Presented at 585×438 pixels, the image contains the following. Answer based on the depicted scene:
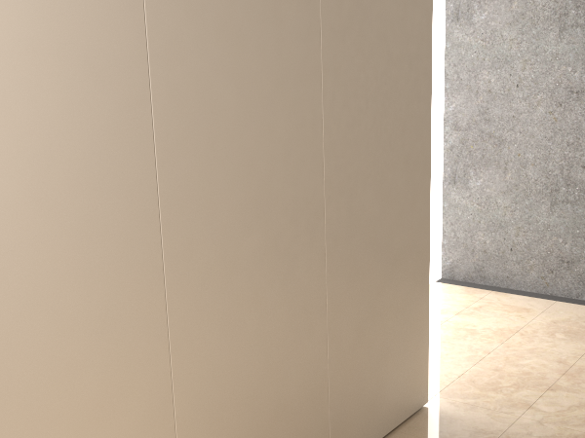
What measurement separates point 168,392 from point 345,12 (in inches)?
55.6

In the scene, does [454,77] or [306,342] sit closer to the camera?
[306,342]

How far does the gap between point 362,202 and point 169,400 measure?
3.71 ft

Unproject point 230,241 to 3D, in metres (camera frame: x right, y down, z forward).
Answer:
(-0.19, 0.07, 2.58)

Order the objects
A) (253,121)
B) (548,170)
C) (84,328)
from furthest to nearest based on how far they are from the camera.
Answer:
(548,170)
(253,121)
(84,328)

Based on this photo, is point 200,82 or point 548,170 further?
point 548,170

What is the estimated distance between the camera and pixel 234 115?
8.32 feet

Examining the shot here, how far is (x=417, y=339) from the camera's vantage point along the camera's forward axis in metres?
3.69

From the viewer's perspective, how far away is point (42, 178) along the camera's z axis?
1.99m

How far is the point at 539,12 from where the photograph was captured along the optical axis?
5.04 m

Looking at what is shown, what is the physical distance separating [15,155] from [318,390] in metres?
1.56

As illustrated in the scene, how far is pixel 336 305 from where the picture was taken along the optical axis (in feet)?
10.2

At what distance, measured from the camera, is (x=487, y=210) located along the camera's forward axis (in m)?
5.46

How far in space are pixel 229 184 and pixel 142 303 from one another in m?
0.47

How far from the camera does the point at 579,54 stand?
4.96 meters

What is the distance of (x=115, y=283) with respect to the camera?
2.21 metres

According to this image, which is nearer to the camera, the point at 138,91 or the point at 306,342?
the point at 138,91

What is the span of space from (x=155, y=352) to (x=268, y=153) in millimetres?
728

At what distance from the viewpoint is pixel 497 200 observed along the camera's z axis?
17.7ft

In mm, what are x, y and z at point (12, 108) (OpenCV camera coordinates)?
(-621, -245, 1904)

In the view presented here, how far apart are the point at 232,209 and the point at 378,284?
98cm

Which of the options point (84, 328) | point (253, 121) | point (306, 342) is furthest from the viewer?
point (306, 342)

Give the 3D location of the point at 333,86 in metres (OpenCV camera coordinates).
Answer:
(0.14, -0.45, 2.95)
